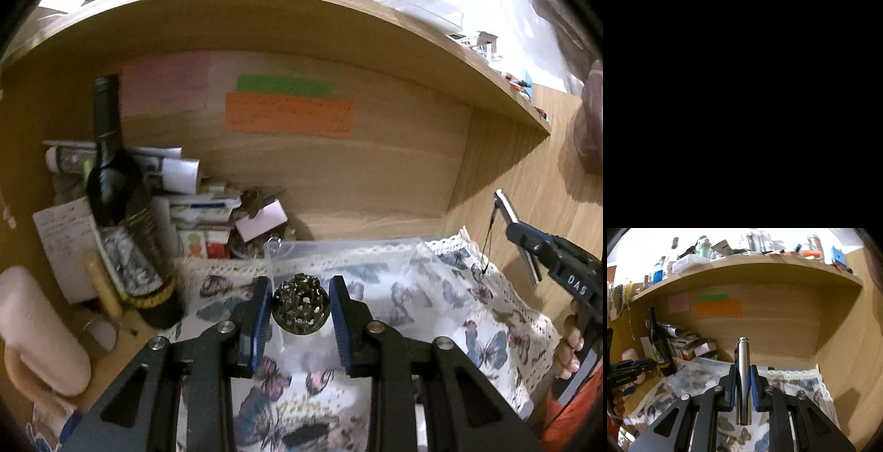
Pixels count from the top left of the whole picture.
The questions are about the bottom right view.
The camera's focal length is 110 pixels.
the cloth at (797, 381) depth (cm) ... 33.1
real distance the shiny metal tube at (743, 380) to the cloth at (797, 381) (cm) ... 31.6
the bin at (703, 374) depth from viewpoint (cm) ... 38.7
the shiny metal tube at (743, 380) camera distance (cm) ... 10.6
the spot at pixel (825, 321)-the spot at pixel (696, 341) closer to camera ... spot at pixel (825, 321)
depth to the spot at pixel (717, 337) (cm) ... 45.3
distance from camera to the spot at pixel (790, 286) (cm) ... 31.1
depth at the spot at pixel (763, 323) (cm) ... 39.0
